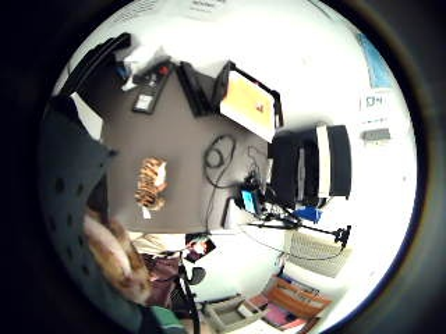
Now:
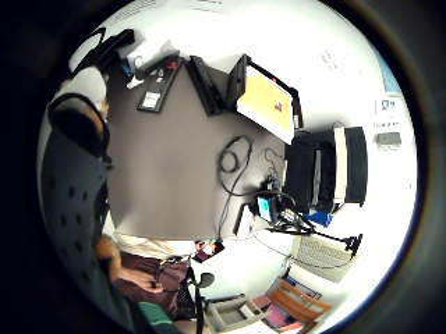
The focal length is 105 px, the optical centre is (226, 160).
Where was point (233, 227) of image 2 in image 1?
[220, 219]
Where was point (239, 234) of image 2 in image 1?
[226, 225]
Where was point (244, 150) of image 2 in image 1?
[228, 148]
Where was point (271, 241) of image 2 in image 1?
[262, 239]
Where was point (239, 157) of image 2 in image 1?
[223, 154]
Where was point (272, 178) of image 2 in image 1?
[255, 173]
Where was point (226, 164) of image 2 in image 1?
[211, 161]
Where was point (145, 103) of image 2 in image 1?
[139, 105]
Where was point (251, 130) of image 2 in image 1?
[235, 129]
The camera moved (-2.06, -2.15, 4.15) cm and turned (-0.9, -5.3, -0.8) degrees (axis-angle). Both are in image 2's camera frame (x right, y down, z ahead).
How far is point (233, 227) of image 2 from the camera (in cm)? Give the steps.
In image 1: (220, 219)
Lens distortion: too large to triangulate
Depth ≈ 38.9 cm
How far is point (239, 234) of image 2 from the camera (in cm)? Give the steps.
In image 1: (226, 225)
Lens distortion: too large to triangulate
Depth ≈ 38.1 cm
